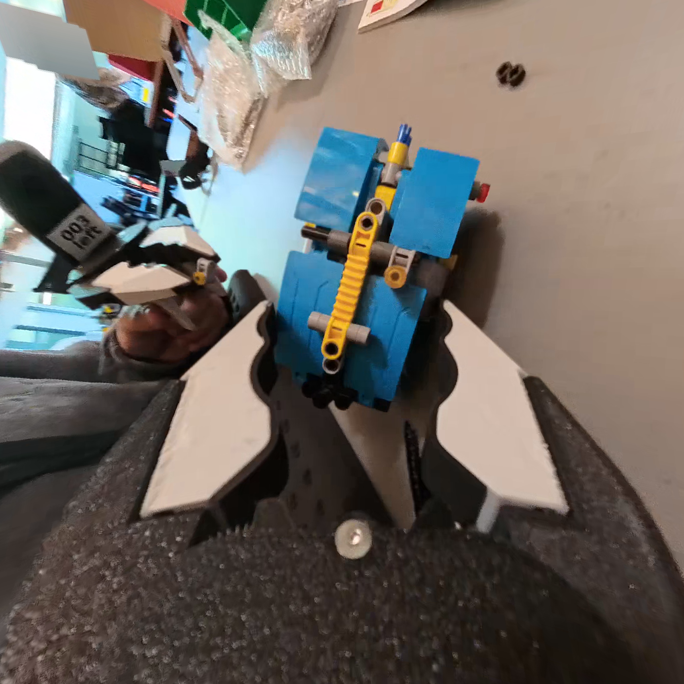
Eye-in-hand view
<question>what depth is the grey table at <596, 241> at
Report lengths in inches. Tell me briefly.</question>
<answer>About 4.4 in.</answer>
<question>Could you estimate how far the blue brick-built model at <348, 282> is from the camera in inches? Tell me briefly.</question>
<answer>About 4.9 in.</answer>
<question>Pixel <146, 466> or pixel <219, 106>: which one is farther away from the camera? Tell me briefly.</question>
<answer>pixel <219, 106></answer>
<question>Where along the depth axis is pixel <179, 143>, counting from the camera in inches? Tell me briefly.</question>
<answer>Looks like 47.2 in.</answer>
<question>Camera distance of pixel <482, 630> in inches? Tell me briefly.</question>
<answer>1.7 in, roughly.</answer>
